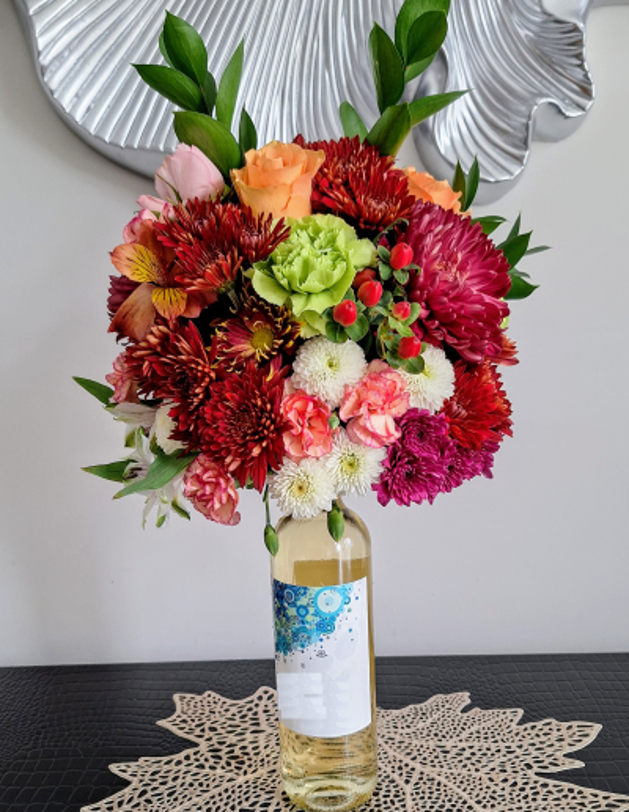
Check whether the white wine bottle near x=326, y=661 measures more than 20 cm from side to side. No
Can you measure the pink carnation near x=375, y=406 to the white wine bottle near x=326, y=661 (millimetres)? 206 mm
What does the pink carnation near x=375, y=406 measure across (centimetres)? 5.5 cm
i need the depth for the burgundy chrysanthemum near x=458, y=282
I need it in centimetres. 79.0 cm
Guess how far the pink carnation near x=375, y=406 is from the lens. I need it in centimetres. 78.6 cm
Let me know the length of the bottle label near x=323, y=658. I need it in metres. 0.110 m
